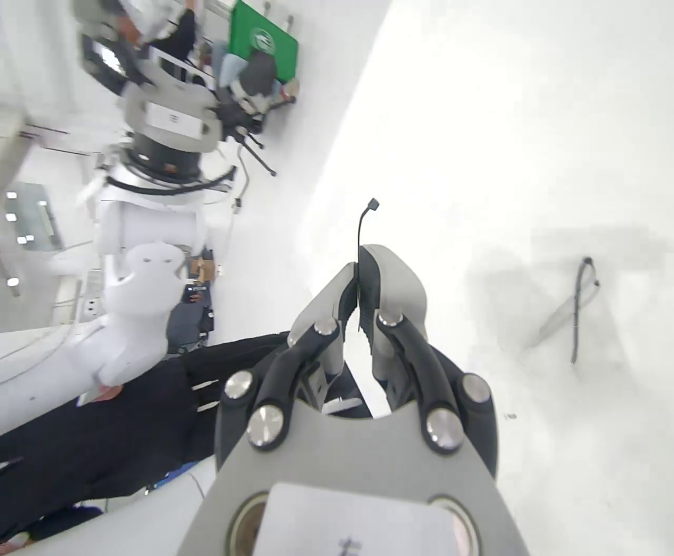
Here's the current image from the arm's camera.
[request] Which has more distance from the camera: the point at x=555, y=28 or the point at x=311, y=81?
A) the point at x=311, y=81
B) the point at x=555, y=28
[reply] A)
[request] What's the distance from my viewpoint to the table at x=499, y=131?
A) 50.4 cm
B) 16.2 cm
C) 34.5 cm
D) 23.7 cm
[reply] D)
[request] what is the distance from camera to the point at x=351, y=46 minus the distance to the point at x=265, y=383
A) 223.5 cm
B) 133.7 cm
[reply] B)
